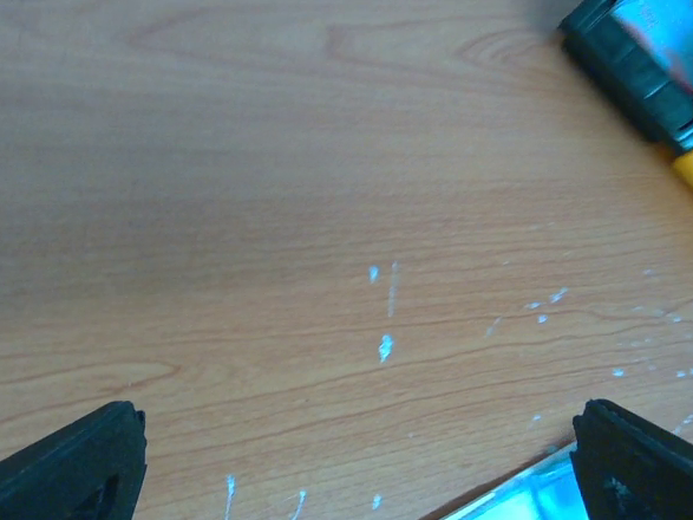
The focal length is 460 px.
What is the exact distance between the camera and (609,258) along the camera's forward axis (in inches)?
11.66

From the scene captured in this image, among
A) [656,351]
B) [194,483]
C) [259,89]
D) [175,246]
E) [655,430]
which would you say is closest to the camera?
[655,430]

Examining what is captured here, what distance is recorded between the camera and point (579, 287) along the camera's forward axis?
0.282m

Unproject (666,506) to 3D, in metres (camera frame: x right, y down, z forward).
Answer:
(0.047, 0.036, 0.067)

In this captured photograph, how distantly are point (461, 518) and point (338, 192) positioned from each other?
0.568 feet

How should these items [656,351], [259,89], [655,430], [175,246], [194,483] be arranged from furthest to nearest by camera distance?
1. [656,351]
2. [259,89]
3. [175,246]
4. [194,483]
5. [655,430]

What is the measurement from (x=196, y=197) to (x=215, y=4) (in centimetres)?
11.6

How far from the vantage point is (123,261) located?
0.206 meters

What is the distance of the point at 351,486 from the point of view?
0.211 meters

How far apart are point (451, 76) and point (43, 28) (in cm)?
22.5

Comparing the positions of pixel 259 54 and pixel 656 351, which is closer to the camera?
pixel 259 54

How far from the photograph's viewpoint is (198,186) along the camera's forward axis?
226 millimetres

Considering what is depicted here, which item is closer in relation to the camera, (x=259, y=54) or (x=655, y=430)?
(x=655, y=430)

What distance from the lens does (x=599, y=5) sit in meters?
0.301

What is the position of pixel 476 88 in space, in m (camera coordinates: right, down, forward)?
(0.084, -0.111, 0.298)

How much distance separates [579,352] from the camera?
27.0 cm

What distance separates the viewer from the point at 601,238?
29.8 centimetres

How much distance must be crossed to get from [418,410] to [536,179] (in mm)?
166

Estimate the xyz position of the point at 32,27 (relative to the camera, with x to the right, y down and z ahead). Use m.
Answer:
(-0.150, -0.111, 0.220)

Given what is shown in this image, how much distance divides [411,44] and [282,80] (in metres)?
0.092

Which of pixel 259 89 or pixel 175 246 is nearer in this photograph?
pixel 175 246

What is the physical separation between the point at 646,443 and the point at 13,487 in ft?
0.305

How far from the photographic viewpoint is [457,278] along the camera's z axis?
10.12 inches
